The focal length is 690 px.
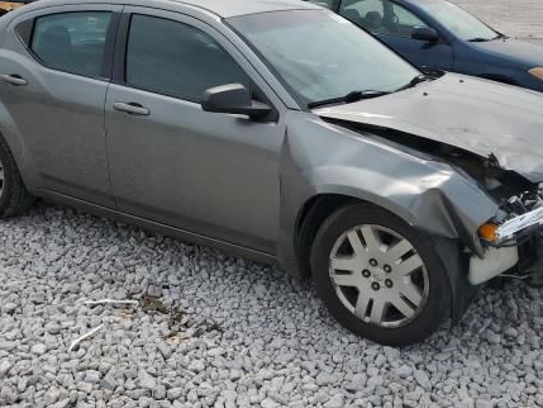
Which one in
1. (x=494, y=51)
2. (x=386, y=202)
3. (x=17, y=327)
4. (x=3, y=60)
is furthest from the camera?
(x=494, y=51)

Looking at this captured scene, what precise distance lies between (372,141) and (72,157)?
1.99 m

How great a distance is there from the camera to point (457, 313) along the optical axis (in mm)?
3150

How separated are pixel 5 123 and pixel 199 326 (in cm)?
201

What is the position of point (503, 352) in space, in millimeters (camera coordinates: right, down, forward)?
(1127, 723, 3352)

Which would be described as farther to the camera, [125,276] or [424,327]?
[125,276]

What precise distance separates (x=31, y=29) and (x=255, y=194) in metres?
2.11

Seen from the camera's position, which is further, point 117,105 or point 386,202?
point 117,105

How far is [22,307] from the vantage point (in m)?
3.82

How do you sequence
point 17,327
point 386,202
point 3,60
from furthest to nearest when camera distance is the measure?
point 3,60 > point 17,327 > point 386,202

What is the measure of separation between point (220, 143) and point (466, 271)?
1.40 metres

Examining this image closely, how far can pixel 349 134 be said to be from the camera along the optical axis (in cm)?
332

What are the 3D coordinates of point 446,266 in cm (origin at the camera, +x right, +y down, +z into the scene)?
(78, 28, 305)

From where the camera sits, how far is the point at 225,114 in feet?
11.9

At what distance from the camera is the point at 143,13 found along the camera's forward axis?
4.02 meters

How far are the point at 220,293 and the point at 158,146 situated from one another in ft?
2.94

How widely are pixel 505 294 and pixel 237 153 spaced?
1682 mm

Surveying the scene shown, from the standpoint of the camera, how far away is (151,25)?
157 inches

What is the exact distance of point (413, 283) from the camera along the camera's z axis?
3.22m

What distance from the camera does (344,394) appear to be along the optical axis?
3094mm

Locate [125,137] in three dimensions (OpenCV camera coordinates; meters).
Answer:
(-0.84, -0.38, 3.98)

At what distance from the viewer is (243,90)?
3401mm

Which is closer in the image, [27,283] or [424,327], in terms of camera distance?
[424,327]
